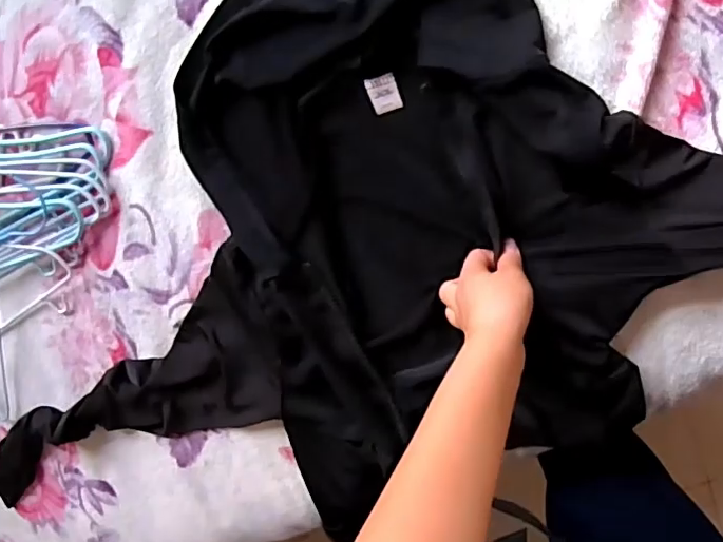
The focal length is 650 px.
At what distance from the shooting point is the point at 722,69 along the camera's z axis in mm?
421

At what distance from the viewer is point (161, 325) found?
58.0cm

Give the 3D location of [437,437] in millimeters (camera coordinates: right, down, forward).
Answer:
(43, 95, 360)

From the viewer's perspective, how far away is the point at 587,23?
432mm

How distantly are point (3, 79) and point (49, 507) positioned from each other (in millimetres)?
482

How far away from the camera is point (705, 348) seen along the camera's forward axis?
19.11 inches

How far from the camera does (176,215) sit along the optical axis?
54.7 centimetres

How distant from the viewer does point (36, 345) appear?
61.0 cm

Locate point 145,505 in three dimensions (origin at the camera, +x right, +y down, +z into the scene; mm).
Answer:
(-246, 235, 648)

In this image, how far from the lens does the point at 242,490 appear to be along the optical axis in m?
0.62

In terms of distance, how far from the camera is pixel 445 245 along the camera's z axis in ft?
1.67

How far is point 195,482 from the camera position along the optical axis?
621 mm

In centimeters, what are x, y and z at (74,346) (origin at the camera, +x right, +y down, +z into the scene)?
(-29.2, 5.7, 60.7)
